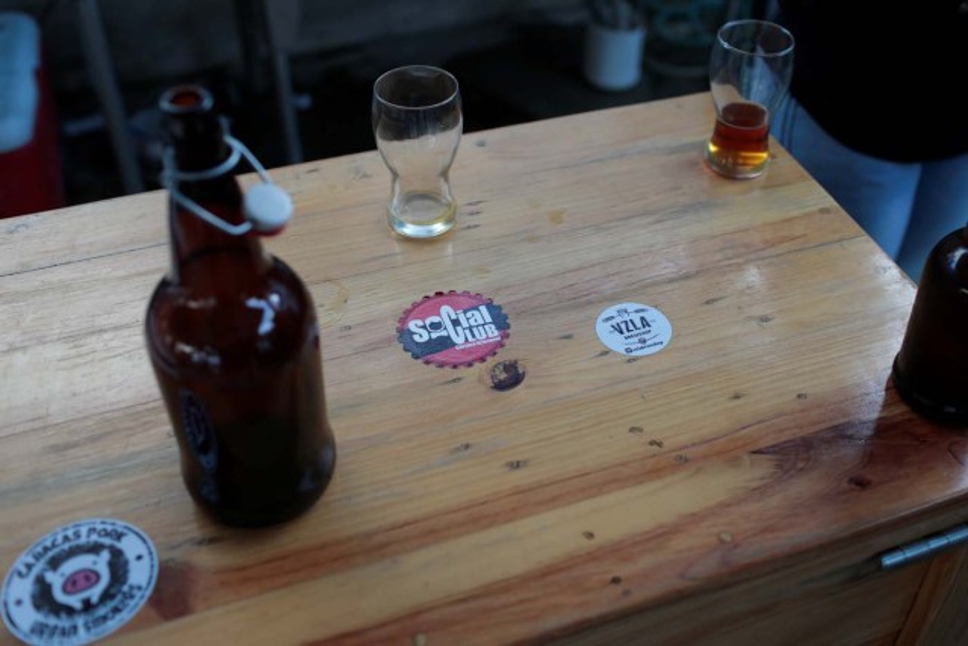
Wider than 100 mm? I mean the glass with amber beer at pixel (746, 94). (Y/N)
N
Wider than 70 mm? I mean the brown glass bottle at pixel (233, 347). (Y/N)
Y
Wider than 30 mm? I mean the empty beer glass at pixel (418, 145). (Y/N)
Y
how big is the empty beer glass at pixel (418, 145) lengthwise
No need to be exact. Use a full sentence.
Measured along its longest side, the empty beer glass at pixel (418, 145) is about 128 mm.
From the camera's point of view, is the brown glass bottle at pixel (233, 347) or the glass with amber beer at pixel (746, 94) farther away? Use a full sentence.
Between the glass with amber beer at pixel (746, 94) and the brown glass bottle at pixel (233, 347), the one lying at greater depth is the glass with amber beer.
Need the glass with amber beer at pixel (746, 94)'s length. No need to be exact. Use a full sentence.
The span of the glass with amber beer at pixel (746, 94) along its longest direction is 128 mm.
